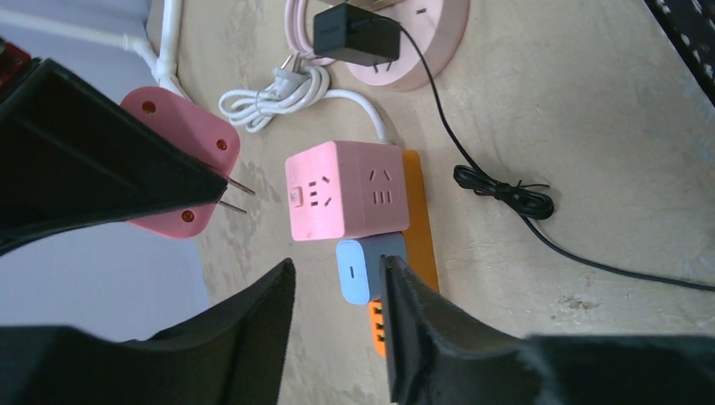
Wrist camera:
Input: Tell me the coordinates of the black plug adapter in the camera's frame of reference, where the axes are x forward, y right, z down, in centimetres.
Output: (22.3, -0.4, -10.1)
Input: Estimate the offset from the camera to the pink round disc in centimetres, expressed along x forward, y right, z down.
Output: (23.0, 4.4, -11.9)
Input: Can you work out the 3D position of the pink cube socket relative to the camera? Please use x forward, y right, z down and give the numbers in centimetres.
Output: (21.7, -1.0, -1.8)
